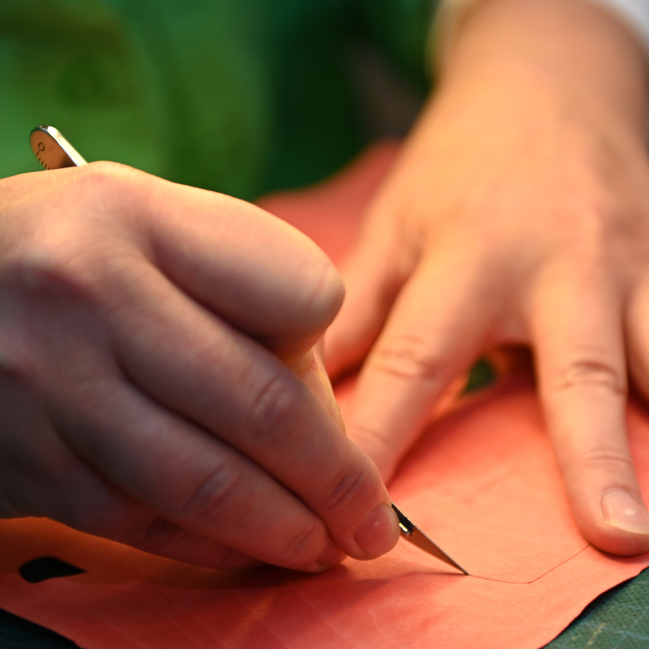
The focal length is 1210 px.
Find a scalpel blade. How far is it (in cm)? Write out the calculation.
Pixel: (423, 541)
Opposite edges: (391, 506), (468, 575)
Span in the image = √((468 - 391)² + (575 - 506)²) = 103 px
True span ≈ 2.1 cm
Depth = focal length × true span / span in the image = 1210 × 2.1 / 103 = 24.7 cm
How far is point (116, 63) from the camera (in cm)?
36.6
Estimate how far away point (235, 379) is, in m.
0.209
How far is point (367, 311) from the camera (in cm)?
31.9
